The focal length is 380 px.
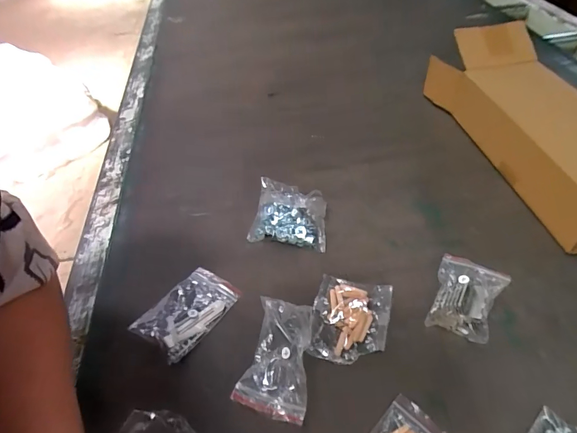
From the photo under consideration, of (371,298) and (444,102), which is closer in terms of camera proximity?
(371,298)

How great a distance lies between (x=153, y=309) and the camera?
0.396 m

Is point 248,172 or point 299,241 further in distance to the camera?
point 248,172

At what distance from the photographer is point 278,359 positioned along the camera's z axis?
35.5cm

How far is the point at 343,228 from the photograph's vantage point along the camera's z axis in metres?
0.481

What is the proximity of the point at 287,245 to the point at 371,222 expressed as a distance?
0.114 m

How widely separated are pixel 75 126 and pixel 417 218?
185.9 centimetres

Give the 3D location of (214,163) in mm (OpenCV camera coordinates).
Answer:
(-116, -82, 589)

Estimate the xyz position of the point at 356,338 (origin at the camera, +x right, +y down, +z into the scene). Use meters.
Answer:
(0.068, 0.122, 0.378)

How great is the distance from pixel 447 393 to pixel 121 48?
8.604ft

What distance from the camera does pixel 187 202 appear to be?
21.29 inches

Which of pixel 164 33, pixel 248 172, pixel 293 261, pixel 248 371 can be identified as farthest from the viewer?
pixel 164 33

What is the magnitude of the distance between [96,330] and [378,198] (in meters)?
0.381

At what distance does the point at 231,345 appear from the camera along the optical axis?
0.387 m

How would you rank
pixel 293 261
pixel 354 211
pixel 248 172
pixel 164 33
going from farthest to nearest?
pixel 164 33, pixel 248 172, pixel 354 211, pixel 293 261

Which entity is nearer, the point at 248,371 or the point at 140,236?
the point at 248,371

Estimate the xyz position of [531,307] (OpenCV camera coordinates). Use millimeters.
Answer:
(253, 95, 392)

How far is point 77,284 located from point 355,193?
0.376m

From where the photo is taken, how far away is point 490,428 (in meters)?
0.319

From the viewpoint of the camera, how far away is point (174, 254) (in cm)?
48.5

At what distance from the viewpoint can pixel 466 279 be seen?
38.7 cm

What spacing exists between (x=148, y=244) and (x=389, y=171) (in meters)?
0.360

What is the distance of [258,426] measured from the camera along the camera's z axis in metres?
0.337
